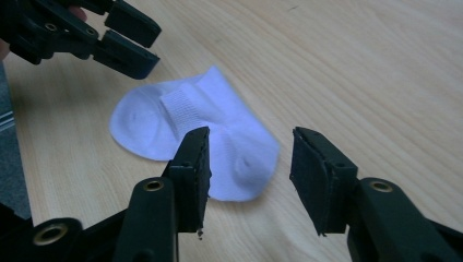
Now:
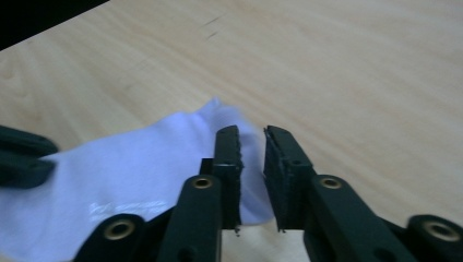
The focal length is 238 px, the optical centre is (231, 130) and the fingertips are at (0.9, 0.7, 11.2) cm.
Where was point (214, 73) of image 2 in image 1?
[293, 41]
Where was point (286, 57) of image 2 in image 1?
[360, 36]
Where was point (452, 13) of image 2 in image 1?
out of view
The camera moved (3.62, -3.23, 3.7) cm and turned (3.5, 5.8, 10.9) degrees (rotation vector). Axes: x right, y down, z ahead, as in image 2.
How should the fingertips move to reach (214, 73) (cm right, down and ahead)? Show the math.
Same point in image 1: (293, 41)
Lens distortion: small
Without the rotation = (293, 41) rotated by (-3.5, -5.8, -10.9) degrees = (251, 51)
Disparity in x = 251 - 214 = 37 px
Pixels from centre = 251 - 231 = 20 px
Depth = (focal length * move right - pixels from centre * move ahead) / disparity = (238 * 3.62 - 20 * 3.7) / 37 = (861.56 - 74) / 37 = 787.56 / 37 = 21.3 cm
Right of the camera = (x - centre x) * depth / focal length = (214 - 231) * 21.3 / 238 = -1.5 cm
Down from the camera = (y - centre y) * depth / focal length = (73 - 130) * 21.3 / 238 = -5.1 cm
From the fingertips = (right, down, depth) - fingertips = (-1.5, -5.1, 21.3) - (0.9, 0.7, 11.2) = (-2.4, -5.8, 10.1) cm
Would closing now pinch that exact spot? no
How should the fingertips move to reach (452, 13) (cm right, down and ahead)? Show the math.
Same point in image 1: out of view, so can't triangulate
Depth ~ 23.2 cm
Right of the camera ~ 21.7 cm
Down from the camera ~ -11.5 cm
From the fingertips = (right, down, depth) - fingertips = (21.7, -11.5, 23.2) - (0.9, 0.7, 11.2) = (20.8, -12.2, 12.0) cm
Would closing now pinch that exact spot? no
